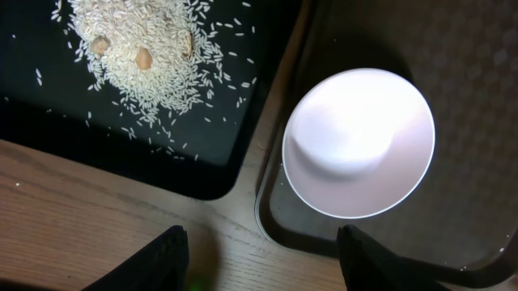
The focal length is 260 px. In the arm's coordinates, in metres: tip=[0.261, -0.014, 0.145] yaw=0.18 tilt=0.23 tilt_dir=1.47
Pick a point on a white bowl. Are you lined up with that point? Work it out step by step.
White bowl: at (358, 141)
Where the gripper would land: (249, 147)
Gap right in the picture: about 0.101 m
Gap up in the picture: about 0.003 m
Picture right, in the arm's axes = (cos(yaw), sin(yaw)) = (cos(0.18), sin(0.18)) = (0.984, 0.179)
Picture up, in the arm's axes = (-sin(yaw), cos(yaw)) = (-0.179, 0.984)
Move = gap right * picture right + gap up * picture up = 0.101 * (0.984, 0.179) + 0.003 * (-0.179, 0.984) = (0.099, 0.021) m
Goal = tip + move = (0.261, -0.014) + (0.099, 0.021) = (0.360, 0.007) m
Length of the move = sqrt(0.099^2 + 0.021^2) = 0.101 m
Lined up (within 0.02 m)? 0.101 >= 0.02, so no
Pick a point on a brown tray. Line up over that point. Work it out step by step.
Brown tray: at (443, 43)
Where the gripper would land: (249, 147)
Gap right in the picture: about 0.170 m
Gap up in the picture: about 0.092 m
Picture right, in the arm's axes = (cos(yaw), sin(yaw)) = (cos(0.18), sin(0.18)) = (0.984, 0.179)
Picture up, in the arm's axes = (-sin(yaw), cos(yaw)) = (-0.179, 0.984)
Move = gap right * picture right + gap up * picture up = 0.170 * (0.984, 0.179) + 0.092 * (-0.179, 0.984) = (0.151, 0.121) m
Goal = tip + move = (0.261, -0.014) + (0.151, 0.121) = (0.412, 0.107) m
Length of the move = sqrt(0.151^2 + 0.121^2) = 0.193 m
Lined up already (within 0.02 m)? 0.193 >= 0.02, so no
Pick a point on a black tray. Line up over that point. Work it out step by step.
Black tray: at (38, 128)
Where the gripper would land: (249, 147)
Gap right in the picture: about -0.187 m
Gap up in the picture: about 0.013 m
Picture right, in the arm's axes = (cos(yaw), sin(yaw)) = (cos(0.18), sin(0.18)) = (0.984, 0.179)
Picture up, in the arm's axes = (-sin(yaw), cos(yaw)) = (-0.179, 0.984)
Move = gap right * picture right + gap up * picture up = -0.187 * (0.984, 0.179) + 0.013 * (-0.179, 0.984) = (-0.186, -0.021) m
Goal = tip + move = (0.261, -0.014) + (-0.186, -0.021) = (0.075, -0.035) m
Length of the move = sqrt((-0.186)^2 + (-0.021)^2) = 0.187 m
Lined up already (within 0.02 m)? 0.187 >= 0.02, so no
